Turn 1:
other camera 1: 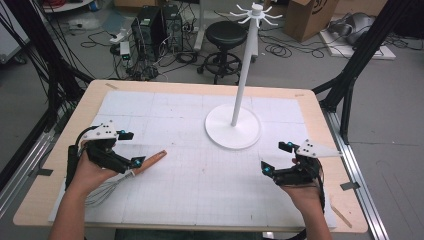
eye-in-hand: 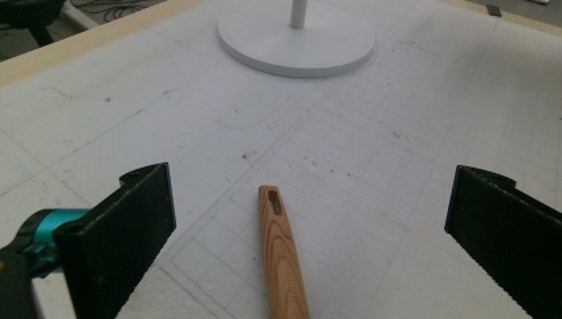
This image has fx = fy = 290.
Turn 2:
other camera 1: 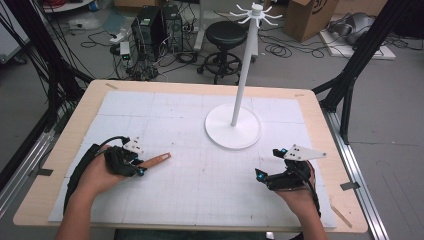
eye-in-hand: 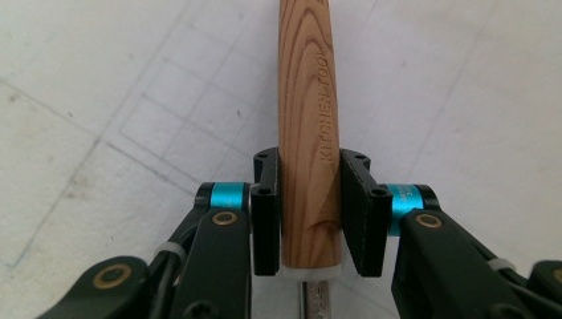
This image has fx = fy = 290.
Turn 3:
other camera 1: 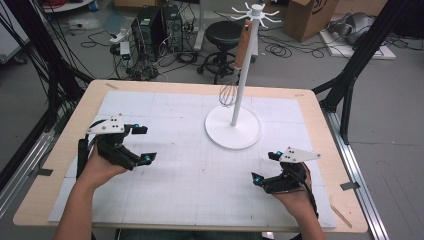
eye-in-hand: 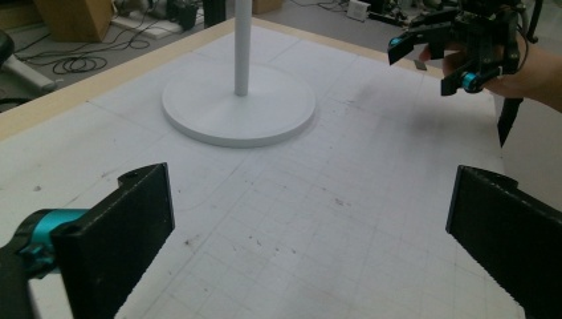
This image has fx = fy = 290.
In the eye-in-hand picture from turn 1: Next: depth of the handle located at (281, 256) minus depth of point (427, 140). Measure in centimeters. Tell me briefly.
That's about -10.1cm.

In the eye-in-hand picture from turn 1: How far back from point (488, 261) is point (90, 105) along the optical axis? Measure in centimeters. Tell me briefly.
Around 19.3cm deeper.

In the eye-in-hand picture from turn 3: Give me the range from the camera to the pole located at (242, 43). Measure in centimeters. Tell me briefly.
It's roughly 34.5cm from the lens.

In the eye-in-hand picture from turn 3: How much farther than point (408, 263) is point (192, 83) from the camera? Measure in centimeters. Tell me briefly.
My estimate is 16.2cm.

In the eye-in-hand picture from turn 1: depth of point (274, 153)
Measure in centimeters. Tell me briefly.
Its depth is about 24.9cm.

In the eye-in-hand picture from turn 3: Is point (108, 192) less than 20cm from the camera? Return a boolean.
false

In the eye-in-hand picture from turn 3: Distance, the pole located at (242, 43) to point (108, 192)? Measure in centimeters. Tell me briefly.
The distance is about 22.0cm.

